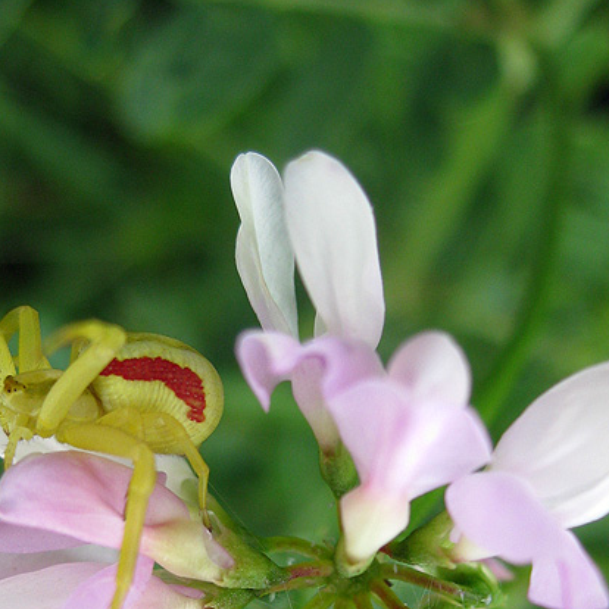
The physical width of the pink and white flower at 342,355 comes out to 0.6 centimetres.
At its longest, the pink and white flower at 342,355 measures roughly 1.2 centimetres.
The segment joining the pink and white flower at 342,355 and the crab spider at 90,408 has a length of 1.4 centimetres.
